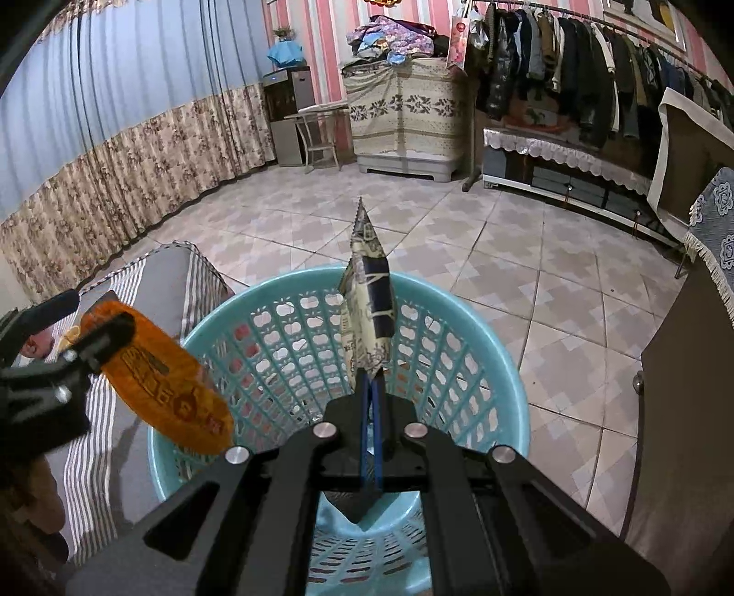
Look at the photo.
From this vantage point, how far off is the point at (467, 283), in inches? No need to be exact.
Approx. 38 in
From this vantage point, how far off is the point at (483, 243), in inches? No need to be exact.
Approx. 45 in
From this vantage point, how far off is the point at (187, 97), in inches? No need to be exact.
Approx. 63 in
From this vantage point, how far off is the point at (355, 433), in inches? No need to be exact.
Approx. 3 in
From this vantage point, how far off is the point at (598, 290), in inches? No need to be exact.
Approx. 34 in
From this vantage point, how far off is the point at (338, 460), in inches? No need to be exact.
Approx. 3 in
